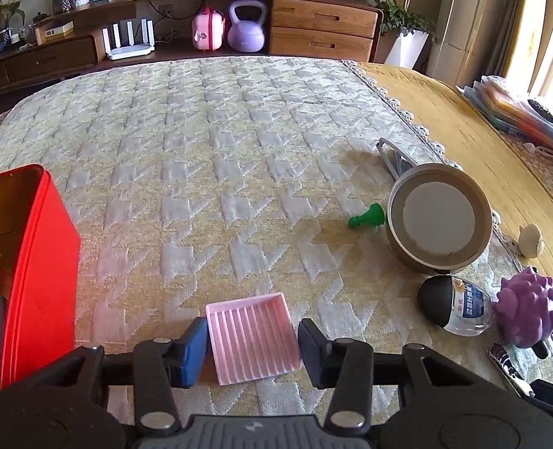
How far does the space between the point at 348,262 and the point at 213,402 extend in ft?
0.392

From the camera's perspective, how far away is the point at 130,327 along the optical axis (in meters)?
0.160

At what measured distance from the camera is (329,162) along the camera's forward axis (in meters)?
0.279

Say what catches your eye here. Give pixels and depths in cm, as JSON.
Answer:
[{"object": "red tin box", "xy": [36, 262], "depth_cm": 12.3}, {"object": "gold tin", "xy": [438, 219], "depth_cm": 19.9}, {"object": "pink ribbed tray", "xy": [252, 338], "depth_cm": 14.8}]

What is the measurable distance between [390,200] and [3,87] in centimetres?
201.0

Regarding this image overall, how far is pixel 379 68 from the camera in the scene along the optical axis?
487 millimetres

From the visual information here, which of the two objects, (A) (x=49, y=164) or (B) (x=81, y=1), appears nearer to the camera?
(A) (x=49, y=164)

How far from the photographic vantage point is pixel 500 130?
0.423 meters

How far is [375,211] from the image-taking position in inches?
8.81

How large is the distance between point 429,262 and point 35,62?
185.9 cm

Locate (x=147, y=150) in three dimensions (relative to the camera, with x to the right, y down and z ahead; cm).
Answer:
(-11.4, -6.8, 27.0)

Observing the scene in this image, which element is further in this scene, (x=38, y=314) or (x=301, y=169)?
(x=301, y=169)

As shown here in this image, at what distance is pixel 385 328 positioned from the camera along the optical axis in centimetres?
17.5

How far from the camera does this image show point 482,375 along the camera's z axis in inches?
6.13

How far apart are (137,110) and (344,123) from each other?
227mm

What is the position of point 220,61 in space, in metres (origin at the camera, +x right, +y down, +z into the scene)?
(-0.079, -0.243, 0.433)

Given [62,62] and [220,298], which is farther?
[62,62]

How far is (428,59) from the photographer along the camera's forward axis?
153.1 centimetres
